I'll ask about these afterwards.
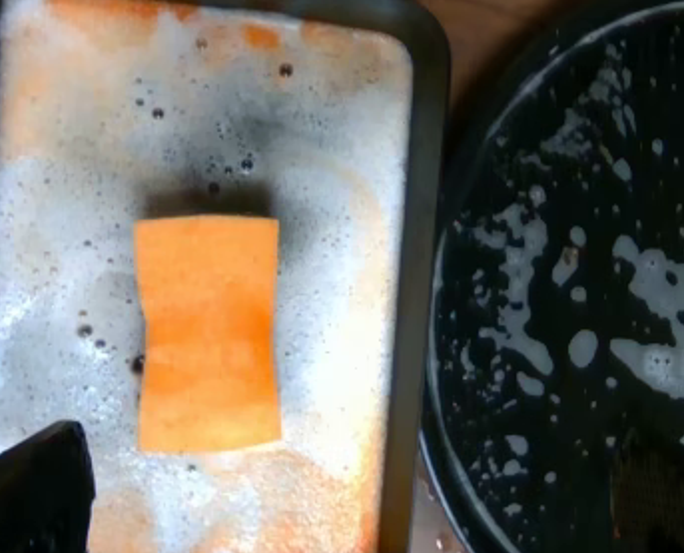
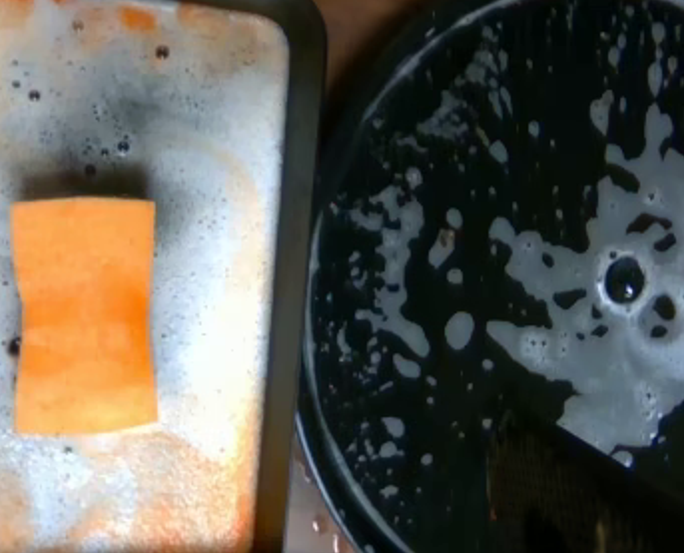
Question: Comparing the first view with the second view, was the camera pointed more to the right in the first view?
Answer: no

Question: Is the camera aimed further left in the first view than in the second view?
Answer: yes

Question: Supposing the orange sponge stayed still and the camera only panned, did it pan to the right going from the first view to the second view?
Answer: yes

